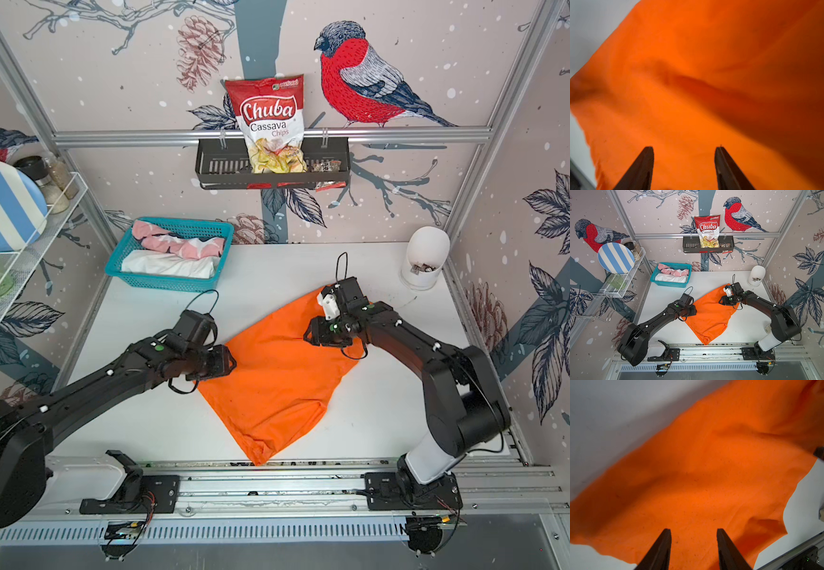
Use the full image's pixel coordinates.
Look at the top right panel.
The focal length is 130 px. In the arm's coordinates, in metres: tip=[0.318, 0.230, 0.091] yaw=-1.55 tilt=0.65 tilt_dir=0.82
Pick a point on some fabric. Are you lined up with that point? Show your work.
Fabric: pixel (719, 63)
Spot straight below the gripper: (713, 120)
Gap right in the picture ≈ 0.011 m
Gap up in the picture ≈ 0.064 m
Picture right, in the arm's axes = (cos(yaw), sin(yaw)) = (cos(-1.55), sin(-1.55)) = (0.021, -1.000)
Picture up, in the arm's axes = (-sin(yaw), cos(yaw)) = (1.000, 0.021)
Move = gap right × picture right + gap up × picture up = 0.011 × (0.021, -1.000) + 0.064 × (1.000, 0.021) = (0.064, -0.010) m
New position = tip + move = (0.318, 0.230) + (0.064, -0.010) = (0.382, 0.220) m
Distance to move = √(0.064² + (-0.010)²) = 0.065 m
Lined up (within 0.02 m)? 0.065 ≥ 0.02, so no
